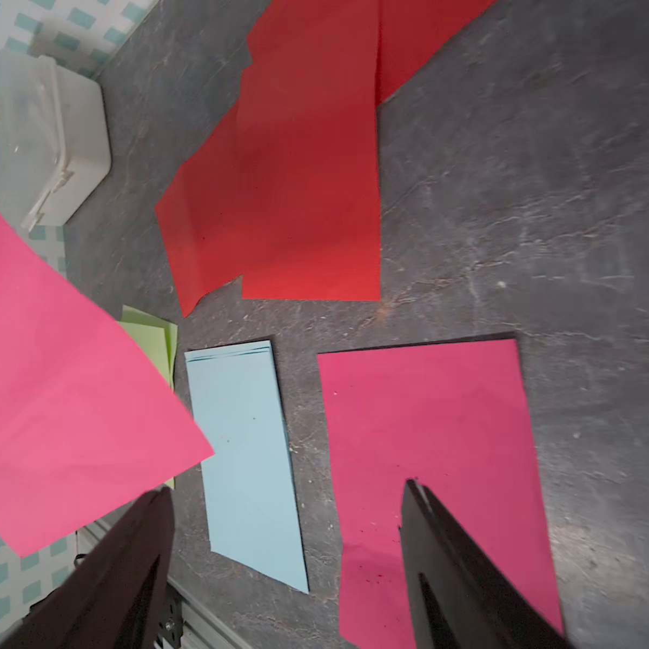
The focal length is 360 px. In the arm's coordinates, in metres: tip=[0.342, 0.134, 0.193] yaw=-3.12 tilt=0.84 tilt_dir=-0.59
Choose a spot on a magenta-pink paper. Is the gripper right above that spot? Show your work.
Magenta-pink paper: pixel (69, 429)
Going straight down, the gripper lands at: (475, 395)
Offset right in the picture ≈ -0.121 m
Offset up in the picture ≈ -0.001 m
Picture right, in the arm's axes = (cos(yaw), sin(yaw)) = (cos(-3.12), sin(-3.12)) = (-1.000, -0.022)
Picture up, in the arm's axes = (-sin(yaw), cos(yaw)) = (0.022, -1.000)
Move = offset right · picture right + offset up · picture up = -0.121 · (-1.000, -0.022) + (-0.001) · (0.022, -1.000) = (0.121, 0.004) m
Goal = tip + move = (0.342, 0.134) + (0.121, 0.004) = (0.463, 0.138) m
Distance to move = √(0.121² + 0.004²) = 0.121 m
Lined up (within 0.02 m)? 0.121 ≥ 0.02, so no
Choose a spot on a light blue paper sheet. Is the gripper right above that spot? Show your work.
Light blue paper sheet: pixel (235, 397)
Going straight down, the gripper lands at: (475, 395)
Offset right in the picture ≈ -0.232 m
Offset up in the picture ≈ -0.040 m
Picture right, in the arm's axes = (cos(yaw), sin(yaw)) = (cos(-3.12), sin(-3.12)) = (-1.000, -0.022)
Picture up, in the arm's axes = (-sin(yaw), cos(yaw)) = (0.022, -1.000)
Move = offset right · picture right + offset up · picture up = -0.232 · (-1.000, -0.022) + (-0.040) · (0.022, -1.000) = (0.231, 0.045) m
Goal = tip + move = (0.342, 0.134) + (0.231, 0.045) = (0.573, 0.179) m
Distance to move = √(0.231² + 0.045²) = 0.235 m
Lined up (within 0.02 m)? 0.235 ≥ 0.02, so no
